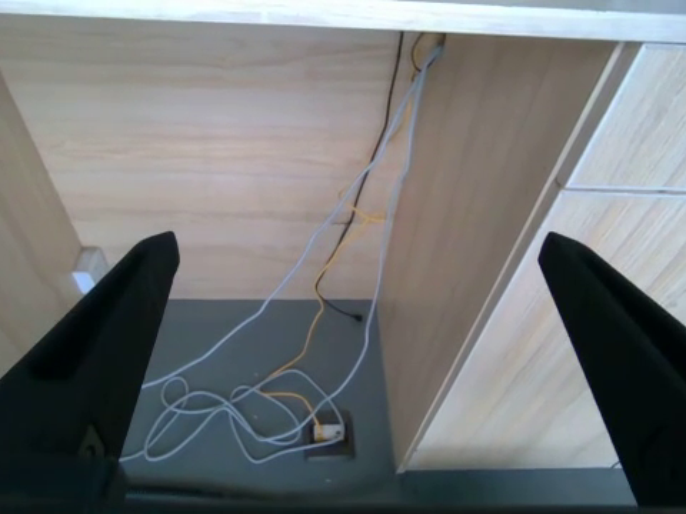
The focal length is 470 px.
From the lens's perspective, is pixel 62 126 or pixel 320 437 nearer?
pixel 62 126

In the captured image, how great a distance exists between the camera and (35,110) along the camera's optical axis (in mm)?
904

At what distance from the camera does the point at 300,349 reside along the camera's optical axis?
49.49 inches

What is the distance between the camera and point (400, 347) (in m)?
1.041

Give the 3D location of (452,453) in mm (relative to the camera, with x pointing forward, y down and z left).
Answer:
(902, 372, -207)

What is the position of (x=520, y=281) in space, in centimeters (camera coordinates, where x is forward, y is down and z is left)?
(51.4, 2.7, -19.0)

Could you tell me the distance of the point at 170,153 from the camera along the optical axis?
989mm

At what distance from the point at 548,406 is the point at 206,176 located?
789 mm

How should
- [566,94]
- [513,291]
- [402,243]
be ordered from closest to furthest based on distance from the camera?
1. [566,94]
2. [513,291]
3. [402,243]

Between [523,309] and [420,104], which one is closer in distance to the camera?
[523,309]

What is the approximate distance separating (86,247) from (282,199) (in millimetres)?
512

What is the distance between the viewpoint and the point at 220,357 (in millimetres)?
1231

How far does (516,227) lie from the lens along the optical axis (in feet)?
1.694

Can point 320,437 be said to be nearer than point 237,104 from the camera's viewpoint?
No

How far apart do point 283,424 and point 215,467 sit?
179 mm

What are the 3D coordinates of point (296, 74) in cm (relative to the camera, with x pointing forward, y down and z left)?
(87.9, -33.1, 8.4)

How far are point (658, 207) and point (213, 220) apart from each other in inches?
36.32

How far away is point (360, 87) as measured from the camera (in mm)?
901

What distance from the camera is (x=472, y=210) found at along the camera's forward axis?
25.48 inches

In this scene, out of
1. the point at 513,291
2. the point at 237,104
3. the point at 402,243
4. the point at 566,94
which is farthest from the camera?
the point at 402,243

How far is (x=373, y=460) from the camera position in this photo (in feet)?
3.595

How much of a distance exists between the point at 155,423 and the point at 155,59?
2.640 feet

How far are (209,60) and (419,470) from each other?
90.6 cm
